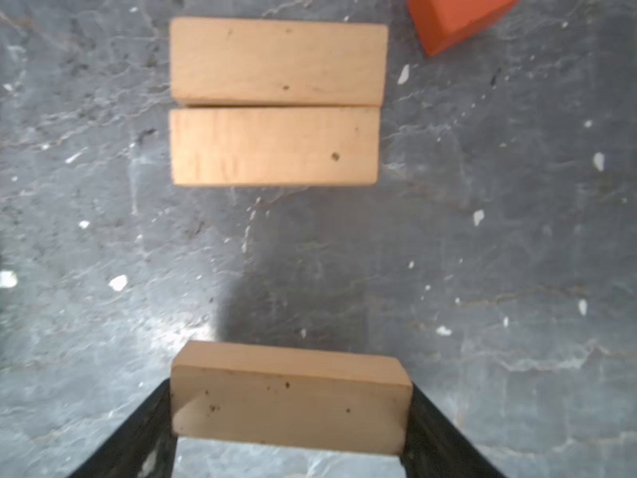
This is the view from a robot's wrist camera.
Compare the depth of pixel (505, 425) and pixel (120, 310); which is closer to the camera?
pixel (120, 310)
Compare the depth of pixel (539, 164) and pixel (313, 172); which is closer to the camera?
pixel (313, 172)
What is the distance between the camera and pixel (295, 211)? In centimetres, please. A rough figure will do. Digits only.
11
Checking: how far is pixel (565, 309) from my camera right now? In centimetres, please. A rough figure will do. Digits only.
13
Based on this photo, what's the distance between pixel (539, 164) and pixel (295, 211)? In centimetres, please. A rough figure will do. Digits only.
10
